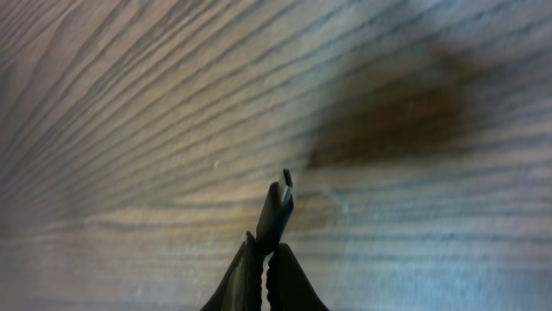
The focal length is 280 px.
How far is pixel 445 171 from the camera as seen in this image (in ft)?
0.33

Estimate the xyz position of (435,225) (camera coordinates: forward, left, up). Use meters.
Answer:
(0.108, -0.063, -0.028)

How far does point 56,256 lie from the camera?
241 millimetres

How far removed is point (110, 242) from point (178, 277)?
0.203 feet

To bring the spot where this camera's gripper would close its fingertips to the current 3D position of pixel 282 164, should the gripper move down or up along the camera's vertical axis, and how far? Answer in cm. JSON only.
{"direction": "up", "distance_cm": 3.0}

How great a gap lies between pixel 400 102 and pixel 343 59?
26mm

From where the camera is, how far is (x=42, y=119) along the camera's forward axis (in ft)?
0.64

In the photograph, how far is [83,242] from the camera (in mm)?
217

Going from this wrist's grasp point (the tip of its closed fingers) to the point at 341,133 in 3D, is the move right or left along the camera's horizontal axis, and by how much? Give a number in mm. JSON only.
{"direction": "right", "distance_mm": 28}

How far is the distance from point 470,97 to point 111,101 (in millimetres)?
176

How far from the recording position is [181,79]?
0.14 m

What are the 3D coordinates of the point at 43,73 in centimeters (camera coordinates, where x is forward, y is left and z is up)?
(18.2, 15.1, 5.3)

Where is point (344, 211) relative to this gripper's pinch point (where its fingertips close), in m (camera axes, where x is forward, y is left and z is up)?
(0.027, -0.031, 0.010)

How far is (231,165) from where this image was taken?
5.51 inches

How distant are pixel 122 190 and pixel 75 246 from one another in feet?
0.30

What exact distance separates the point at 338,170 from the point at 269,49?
5.8cm

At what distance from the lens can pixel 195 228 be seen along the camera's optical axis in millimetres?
162

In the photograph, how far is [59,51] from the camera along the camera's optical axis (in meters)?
0.17

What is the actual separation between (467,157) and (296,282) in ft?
0.25

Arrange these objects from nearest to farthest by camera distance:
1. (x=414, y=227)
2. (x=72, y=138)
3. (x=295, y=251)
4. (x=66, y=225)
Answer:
(x=414, y=227) < (x=295, y=251) < (x=72, y=138) < (x=66, y=225)

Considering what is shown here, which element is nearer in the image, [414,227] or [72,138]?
[414,227]

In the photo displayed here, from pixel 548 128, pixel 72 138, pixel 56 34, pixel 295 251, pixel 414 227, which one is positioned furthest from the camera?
pixel 72 138

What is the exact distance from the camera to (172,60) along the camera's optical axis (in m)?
0.14

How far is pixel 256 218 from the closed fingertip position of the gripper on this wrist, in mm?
49

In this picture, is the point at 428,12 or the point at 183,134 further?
the point at 183,134

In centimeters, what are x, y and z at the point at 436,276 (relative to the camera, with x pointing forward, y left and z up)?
(11.3, -6.7, -5.0)

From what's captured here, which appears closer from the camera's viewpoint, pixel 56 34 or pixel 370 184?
pixel 370 184
